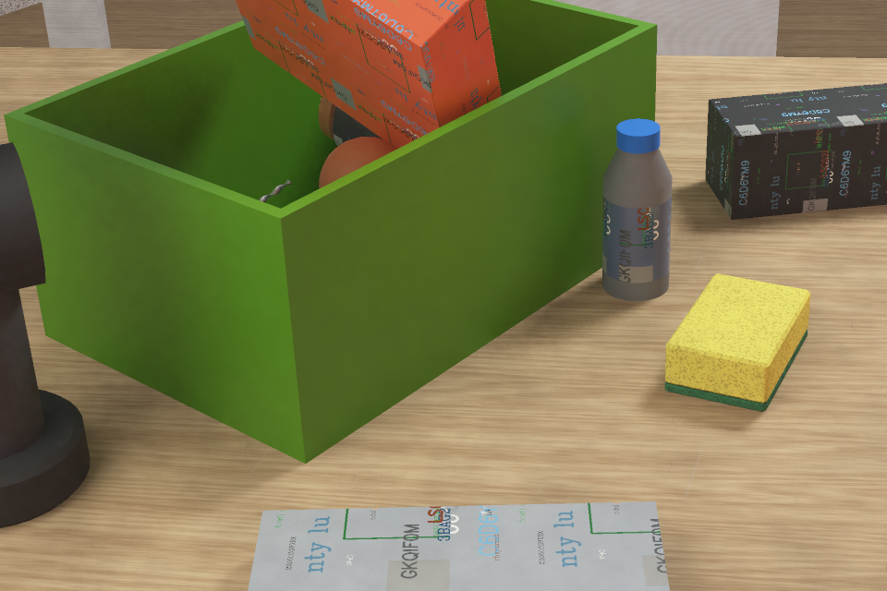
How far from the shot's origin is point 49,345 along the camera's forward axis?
1.144 meters

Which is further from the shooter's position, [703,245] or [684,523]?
[703,245]

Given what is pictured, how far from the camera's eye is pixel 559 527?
2.941 feet

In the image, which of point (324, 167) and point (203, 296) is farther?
point (324, 167)

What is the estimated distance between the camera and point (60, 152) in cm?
104.6

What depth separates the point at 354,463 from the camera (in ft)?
3.294

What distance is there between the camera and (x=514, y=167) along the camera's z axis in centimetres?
108.4

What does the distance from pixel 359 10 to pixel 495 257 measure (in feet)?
0.670

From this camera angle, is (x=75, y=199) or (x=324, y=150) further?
(x=324, y=150)

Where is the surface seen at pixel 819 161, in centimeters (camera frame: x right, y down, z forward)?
(28.9, -10.4, 125.2)

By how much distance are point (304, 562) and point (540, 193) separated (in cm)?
35.0

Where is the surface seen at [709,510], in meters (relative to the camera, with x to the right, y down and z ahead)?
(0.155, 0.125, 0.948)

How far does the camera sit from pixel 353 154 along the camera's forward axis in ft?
3.619

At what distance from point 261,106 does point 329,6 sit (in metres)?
0.239

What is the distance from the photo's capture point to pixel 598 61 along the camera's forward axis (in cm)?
112.4

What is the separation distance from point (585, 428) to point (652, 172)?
201 millimetres

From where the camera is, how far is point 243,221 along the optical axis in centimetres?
94.6
